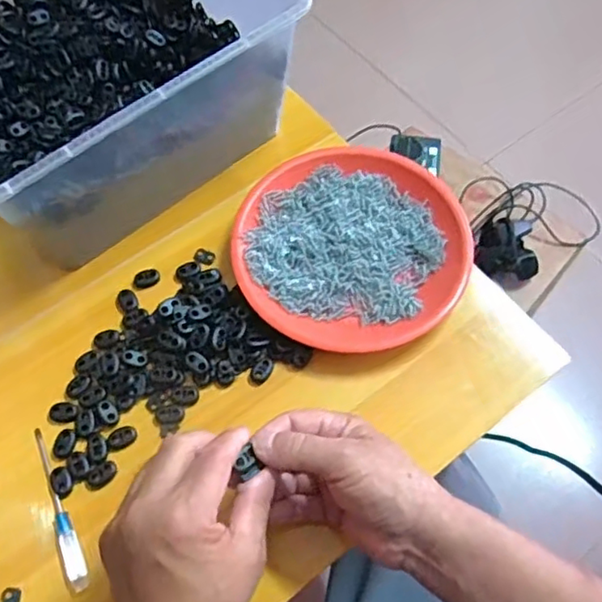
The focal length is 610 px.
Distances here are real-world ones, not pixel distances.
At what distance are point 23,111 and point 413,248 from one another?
38.2cm

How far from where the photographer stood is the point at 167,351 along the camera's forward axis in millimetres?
478

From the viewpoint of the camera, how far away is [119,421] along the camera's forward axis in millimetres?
465

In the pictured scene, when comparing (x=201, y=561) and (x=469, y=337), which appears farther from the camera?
(x=469, y=337)

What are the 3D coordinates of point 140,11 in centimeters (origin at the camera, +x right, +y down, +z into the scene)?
(-15.7, -28.2, 59.2)

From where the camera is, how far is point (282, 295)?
494 millimetres

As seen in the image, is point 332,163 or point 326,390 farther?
point 332,163

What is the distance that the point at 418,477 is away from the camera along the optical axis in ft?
1.184

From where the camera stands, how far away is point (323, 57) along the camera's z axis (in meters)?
1.401

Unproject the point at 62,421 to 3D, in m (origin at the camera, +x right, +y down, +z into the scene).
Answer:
(-0.183, 0.092, 0.466)

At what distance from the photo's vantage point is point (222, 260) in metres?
0.529

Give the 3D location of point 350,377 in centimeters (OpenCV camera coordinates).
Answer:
(4.0, 6.2, 48.8)

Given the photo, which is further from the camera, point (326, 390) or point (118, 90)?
point (118, 90)

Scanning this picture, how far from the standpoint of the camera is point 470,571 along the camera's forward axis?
0.351 metres

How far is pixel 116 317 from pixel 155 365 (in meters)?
0.061

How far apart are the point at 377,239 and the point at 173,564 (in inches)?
12.06

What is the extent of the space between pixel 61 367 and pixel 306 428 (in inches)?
8.41

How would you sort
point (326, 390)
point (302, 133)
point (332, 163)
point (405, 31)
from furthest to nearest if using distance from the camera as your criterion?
point (405, 31), point (302, 133), point (332, 163), point (326, 390)

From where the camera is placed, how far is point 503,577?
1.130 feet

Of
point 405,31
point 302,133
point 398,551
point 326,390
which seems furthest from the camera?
point 405,31

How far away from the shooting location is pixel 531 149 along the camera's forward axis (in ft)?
6.048

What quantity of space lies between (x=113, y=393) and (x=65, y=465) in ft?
0.202

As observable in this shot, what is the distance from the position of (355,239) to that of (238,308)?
117mm
